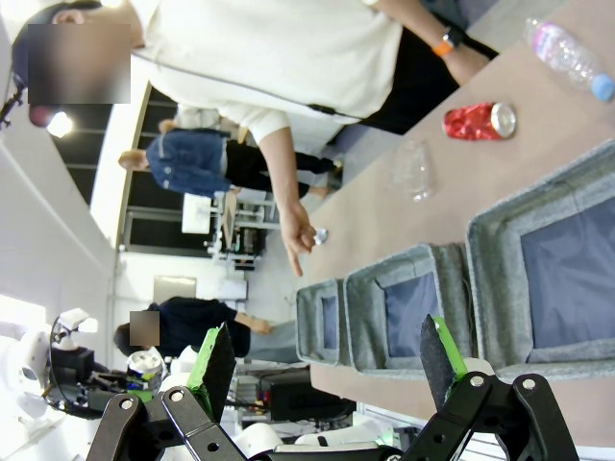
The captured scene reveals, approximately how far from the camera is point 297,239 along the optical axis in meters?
0.82

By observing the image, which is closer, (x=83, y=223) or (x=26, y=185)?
(x=26, y=185)

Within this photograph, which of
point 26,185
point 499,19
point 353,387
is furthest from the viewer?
point 26,185

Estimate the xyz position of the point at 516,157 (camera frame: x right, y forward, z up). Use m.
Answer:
(0.314, 0.450, 0.121)

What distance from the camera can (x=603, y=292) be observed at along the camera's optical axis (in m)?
0.30

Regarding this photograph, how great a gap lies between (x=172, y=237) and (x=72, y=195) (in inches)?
101.63

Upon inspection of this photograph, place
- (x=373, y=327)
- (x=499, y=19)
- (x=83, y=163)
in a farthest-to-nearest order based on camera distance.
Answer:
(x=83, y=163), (x=499, y=19), (x=373, y=327)

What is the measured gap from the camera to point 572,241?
0.35m

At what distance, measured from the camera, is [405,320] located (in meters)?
0.68

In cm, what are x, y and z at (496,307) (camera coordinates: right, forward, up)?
(26.1, 42.7, -9.5)

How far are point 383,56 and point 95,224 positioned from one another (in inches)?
183.21

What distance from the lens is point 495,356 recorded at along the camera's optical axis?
398 mm

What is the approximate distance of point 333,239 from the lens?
1.05 metres

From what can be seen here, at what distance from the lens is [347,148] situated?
303.1 centimetres

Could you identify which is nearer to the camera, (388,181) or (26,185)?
(388,181)

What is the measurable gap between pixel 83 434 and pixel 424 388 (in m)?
3.72

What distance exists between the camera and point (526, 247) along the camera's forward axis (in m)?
0.42

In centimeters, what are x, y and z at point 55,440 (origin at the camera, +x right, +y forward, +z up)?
(-215.4, 209.0, -174.0)

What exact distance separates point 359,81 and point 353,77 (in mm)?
19

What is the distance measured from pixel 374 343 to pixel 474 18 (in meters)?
1.97

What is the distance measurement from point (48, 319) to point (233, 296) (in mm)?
3422

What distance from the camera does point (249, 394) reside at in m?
2.20

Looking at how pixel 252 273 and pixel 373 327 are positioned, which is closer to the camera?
pixel 373 327
